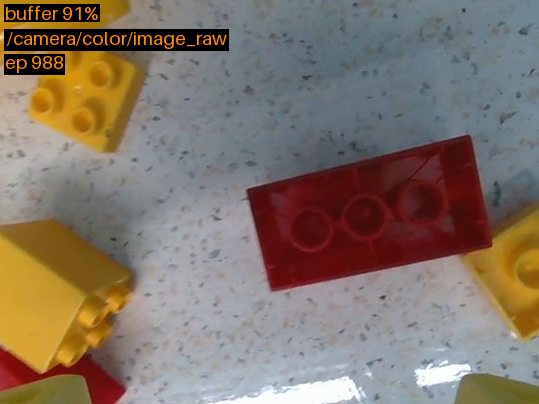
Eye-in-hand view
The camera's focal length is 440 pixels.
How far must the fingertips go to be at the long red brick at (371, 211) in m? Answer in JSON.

{"result_m": 0.063}

